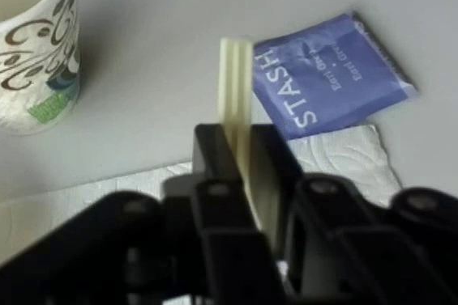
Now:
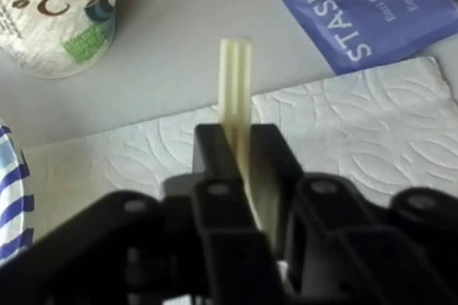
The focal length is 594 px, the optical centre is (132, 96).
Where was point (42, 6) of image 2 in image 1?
[5, 84]
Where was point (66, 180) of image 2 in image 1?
[27, 235]
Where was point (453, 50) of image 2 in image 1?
[392, 120]
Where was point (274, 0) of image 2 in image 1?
hidden
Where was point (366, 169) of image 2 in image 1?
hidden
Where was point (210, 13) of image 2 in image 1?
[170, 74]
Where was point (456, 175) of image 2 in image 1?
hidden
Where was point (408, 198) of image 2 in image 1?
on the gripper
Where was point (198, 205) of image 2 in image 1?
on the gripper
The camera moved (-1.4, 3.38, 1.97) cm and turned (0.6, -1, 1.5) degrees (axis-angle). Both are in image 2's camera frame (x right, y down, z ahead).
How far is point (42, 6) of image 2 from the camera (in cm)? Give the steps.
Match in image 1: (5, 84)
Lens distortion: small
With the camera's turn undone = (5, 84) rotated by (-0.6, 1, -1.5) degrees = (16, 93)
Parallax in y = 93 − 6 = 87 px
Pixels from centre = 93 − 96 = -3 px
Depth = (focal length × move down − pixels from centre × move ahead) ÷ parallax = (594 × 3.38 − (-3) × 1.97) ÷ 87 = (2007.72 − (-5.91)) ÷ 87 = 2013.63 ÷ 87 = 23.1 cm
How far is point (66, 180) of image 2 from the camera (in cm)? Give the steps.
Match in image 1: (27, 235)
Lens distortion: small
With the camera's turn undone = (27, 235) rotated by (-0.6, 1, -1.5) degrees = (41, 244)
Parallax in y = 244 − 180 = 64 px
Pixels from centre = 244 − 96 = 148 px
Depth = (focal length × move down − pixels from centre × move ahead) ÷ parallax = (594 × 3.38 − 148 × 1.97) ÷ 64 = (2007.72 − 291.56) ÷ 64 = 1716.16 ÷ 64 = 26.8 cm
